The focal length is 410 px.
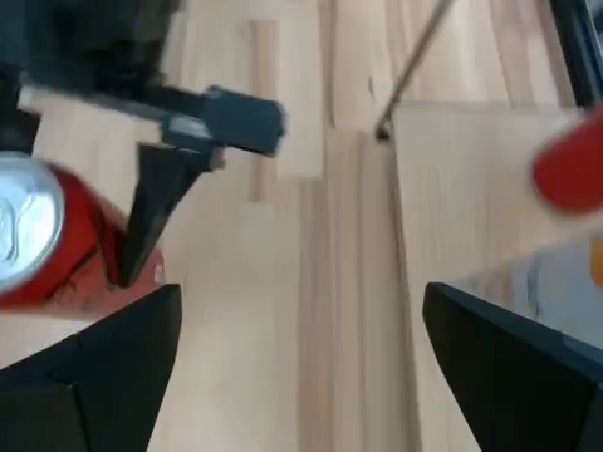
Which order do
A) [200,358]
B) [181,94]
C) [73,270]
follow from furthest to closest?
[200,358]
[181,94]
[73,270]

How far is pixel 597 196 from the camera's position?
28.9 cm

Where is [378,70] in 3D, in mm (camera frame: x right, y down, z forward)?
(75, -153, 409)

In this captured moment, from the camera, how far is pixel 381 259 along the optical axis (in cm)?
34.7

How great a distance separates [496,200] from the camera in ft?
1.063

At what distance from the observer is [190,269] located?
32.7 cm

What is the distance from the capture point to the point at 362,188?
0.366 m

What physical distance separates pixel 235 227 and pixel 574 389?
295 mm

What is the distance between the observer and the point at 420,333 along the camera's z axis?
287mm

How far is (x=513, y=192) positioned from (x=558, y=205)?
0.031 metres

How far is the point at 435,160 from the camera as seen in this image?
330 millimetres

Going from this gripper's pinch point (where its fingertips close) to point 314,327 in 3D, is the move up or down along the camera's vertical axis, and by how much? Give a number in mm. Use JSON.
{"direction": "down", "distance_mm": 60}

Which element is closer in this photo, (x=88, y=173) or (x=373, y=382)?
(x=373, y=382)

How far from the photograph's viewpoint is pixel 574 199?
0.303 metres

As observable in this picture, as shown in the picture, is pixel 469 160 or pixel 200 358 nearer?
pixel 200 358

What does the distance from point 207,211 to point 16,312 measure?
201mm

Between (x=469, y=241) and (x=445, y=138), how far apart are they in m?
0.086

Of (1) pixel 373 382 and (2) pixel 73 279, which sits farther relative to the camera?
(1) pixel 373 382

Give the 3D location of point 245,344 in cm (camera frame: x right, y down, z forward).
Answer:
(-4.4, 9.2, 31.3)

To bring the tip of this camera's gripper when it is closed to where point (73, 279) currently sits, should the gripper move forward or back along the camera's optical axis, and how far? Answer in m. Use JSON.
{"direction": "forward", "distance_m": 0.046}

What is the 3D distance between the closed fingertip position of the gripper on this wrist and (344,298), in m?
0.229

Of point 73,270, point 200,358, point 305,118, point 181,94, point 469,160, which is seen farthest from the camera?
point 305,118

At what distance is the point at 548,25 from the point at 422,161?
0.855 ft

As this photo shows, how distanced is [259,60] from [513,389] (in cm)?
38.3

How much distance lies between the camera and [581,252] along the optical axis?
6.75 inches

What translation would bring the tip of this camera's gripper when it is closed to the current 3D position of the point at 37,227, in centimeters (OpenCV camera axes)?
(-10.0, -1.8, 3.5)

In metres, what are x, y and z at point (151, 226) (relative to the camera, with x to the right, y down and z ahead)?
(-0.067, 0.000, 0.178)
